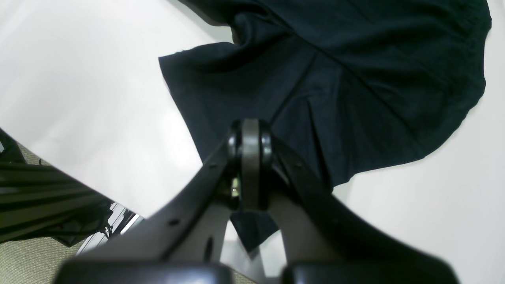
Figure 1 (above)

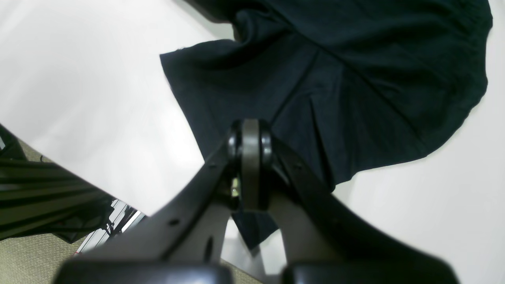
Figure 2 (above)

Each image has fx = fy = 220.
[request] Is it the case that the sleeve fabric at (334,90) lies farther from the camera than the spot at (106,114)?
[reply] Yes.
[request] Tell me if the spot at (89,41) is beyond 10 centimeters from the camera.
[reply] Yes.
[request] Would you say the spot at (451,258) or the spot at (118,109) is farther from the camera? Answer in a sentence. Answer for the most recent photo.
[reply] Between the spot at (451,258) and the spot at (118,109), the object deeper in the scene is the spot at (451,258).
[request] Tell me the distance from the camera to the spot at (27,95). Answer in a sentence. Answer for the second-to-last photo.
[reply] Seen from the camera, the spot at (27,95) lies at a depth of 17.6 centimeters.
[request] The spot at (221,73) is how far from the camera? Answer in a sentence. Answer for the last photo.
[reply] Seen from the camera, the spot at (221,73) lies at a depth of 22.0 centimeters.
